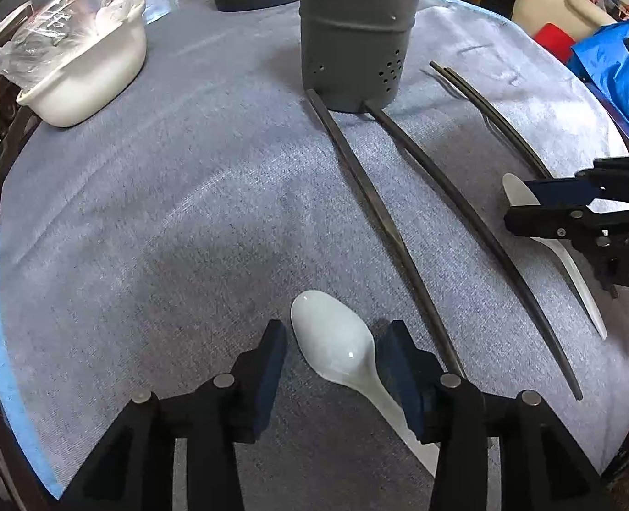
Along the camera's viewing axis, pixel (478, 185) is 15.1 cm out.
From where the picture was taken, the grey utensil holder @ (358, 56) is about 13.2 cm away.
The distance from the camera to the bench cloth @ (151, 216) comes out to 14.7 cm.
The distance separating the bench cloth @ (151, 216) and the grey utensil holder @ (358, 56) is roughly 15.3 cm.
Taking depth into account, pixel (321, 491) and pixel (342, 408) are 4.4 cm apart.
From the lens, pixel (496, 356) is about 11.4 cm away.
